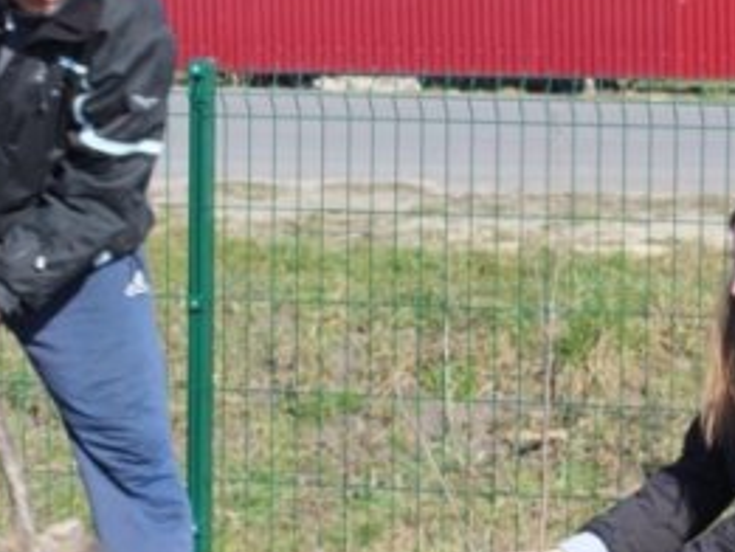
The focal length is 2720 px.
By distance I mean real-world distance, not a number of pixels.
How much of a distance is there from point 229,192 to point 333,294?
117cm

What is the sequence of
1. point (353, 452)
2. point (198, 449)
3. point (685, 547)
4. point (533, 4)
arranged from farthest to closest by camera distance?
point (533, 4) > point (353, 452) > point (198, 449) > point (685, 547)

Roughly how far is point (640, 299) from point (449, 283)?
0.73 meters

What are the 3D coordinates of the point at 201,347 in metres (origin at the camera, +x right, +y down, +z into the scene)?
(-0.41, 0.18, 6.79)

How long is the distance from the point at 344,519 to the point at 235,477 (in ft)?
1.24

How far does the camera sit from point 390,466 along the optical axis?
8.36 meters

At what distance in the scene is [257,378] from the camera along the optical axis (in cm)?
919

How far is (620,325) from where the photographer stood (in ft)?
28.8

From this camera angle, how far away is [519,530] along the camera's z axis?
24.6 feet

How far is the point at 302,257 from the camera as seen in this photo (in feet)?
33.1

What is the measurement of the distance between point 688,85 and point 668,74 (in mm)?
1447

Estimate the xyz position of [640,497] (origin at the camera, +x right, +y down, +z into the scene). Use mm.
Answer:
(500, 405, 4975)

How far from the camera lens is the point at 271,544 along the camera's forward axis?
7.49 metres

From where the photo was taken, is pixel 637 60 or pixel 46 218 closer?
pixel 46 218

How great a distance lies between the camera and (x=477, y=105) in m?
16.3

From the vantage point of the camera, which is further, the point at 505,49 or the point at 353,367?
the point at 505,49

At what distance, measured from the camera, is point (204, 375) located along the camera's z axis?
6794 millimetres

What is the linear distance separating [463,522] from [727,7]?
1365 cm

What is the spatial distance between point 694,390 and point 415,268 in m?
1.68

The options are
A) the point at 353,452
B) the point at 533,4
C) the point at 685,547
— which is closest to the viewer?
the point at 685,547

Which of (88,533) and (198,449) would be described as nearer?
(88,533)

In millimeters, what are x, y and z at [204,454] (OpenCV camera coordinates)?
(-404, 444, 6798)

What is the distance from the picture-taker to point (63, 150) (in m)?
5.20
